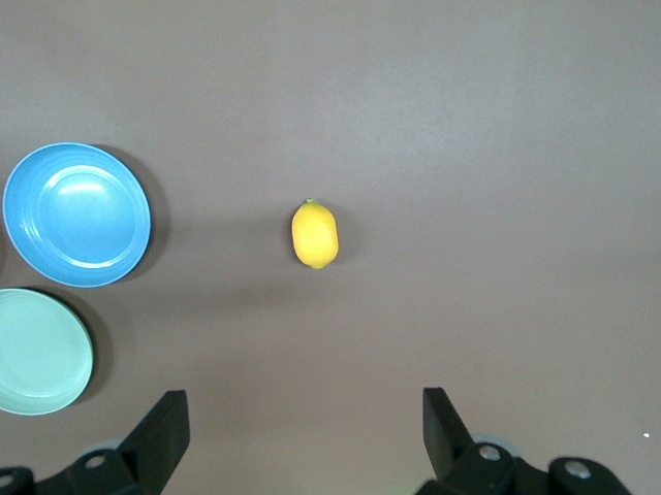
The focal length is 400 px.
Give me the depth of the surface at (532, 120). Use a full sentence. The photo places the surface at (532, 120) at a depth of 53 centimeters.
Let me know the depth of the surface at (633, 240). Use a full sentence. The camera is separated from the surface at (633, 240) by 56 centimeters.
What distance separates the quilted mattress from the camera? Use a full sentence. I can't tell, because I don't see any quilted mattress.
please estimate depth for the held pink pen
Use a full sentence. I can't find the held pink pen in this picture.
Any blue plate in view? Yes.
